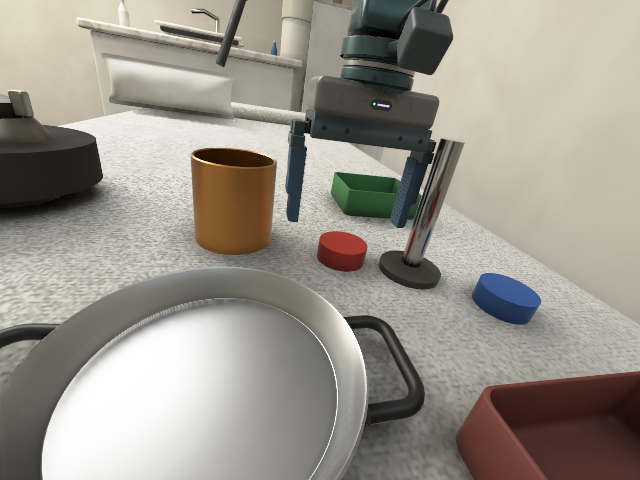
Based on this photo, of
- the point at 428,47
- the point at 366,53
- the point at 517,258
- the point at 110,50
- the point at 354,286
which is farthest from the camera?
the point at 110,50

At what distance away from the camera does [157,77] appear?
1109mm

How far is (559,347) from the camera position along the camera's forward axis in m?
0.26

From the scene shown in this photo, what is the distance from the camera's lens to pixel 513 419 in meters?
0.17

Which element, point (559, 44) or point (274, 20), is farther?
point (274, 20)

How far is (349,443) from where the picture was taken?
13.3 centimetres

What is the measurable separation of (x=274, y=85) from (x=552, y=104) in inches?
87.23

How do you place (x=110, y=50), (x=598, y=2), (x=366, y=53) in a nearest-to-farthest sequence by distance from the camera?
(x=366, y=53) < (x=598, y=2) < (x=110, y=50)

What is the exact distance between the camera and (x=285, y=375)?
0.601ft

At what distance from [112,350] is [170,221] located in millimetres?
208

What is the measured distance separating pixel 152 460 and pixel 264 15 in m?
3.67

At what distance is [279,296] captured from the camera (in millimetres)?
238

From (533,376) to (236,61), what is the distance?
112.87 inches

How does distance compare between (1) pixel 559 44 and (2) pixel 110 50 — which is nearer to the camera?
(1) pixel 559 44

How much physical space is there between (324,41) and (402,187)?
276.2cm

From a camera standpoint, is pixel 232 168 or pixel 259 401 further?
pixel 232 168

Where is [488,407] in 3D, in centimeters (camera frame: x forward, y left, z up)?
(14.0, -8.3, -8.2)

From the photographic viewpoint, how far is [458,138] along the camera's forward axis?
1.34m

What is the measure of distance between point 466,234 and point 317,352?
0.37 m

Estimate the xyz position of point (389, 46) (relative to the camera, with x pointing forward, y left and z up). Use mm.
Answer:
(209, -51, 142)

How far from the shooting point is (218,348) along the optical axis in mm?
194

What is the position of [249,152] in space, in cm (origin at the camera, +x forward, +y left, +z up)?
(34.2, 8.4, 10.5)

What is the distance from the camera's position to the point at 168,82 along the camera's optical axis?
43.95 inches
